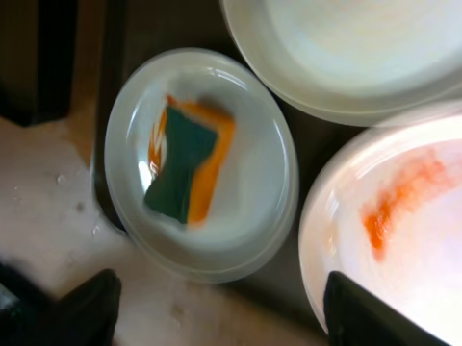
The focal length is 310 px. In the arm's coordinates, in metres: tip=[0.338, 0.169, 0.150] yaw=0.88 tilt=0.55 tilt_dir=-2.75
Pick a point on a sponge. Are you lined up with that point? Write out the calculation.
Sponge: at (184, 163)
Spot straight below the gripper: (315, 192)
Error right in the picture ≈ -0.099 m
Error up in the picture ≈ 0.014 m
Picture right, in the arm's axes = (cos(yaw), sin(yaw)) = (cos(0.88), sin(0.88)) = (0.637, 0.771)
Picture up, in the arm's axes = (-sin(yaw), cos(yaw)) = (-0.771, 0.637)
Move = error right · picture right + error up · picture up = -0.099 · (0.637, 0.771) + 0.014 · (-0.771, 0.637) = (-0.074, -0.067) m
Goal = tip + move = (0.338, 0.169) + (-0.074, -0.067) = (0.264, 0.102) m
Distance to move = √((-0.074)² + (-0.067)²) = 0.100 m
Lined up (within 0.02 m)? 0.100 ≥ 0.02, so no
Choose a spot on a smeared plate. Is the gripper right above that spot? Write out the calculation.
Smeared plate: at (453, 240)
Spot straight below the gripper: (315, 192)
Error right in the picture ≈ 0.081 m
Error up in the picture ≈ -0.025 m
Picture right, in the arm's axes = (cos(yaw), sin(yaw)) = (cos(0.88), sin(0.88)) = (0.637, 0.771)
Picture up, in the arm's axes = (-sin(yaw), cos(yaw)) = (-0.771, 0.637)
Move = error right · picture right + error up · picture up = 0.081 · (0.637, 0.771) + (-0.025) · (-0.771, 0.637) = (0.071, 0.047) m
Goal = tip + move = (0.338, 0.169) + (0.071, 0.047) = (0.409, 0.216) m
Distance to move = √(0.071² + 0.047²) = 0.085 m
Lined up (within 0.02 m)? 0.085 ≥ 0.02, so no
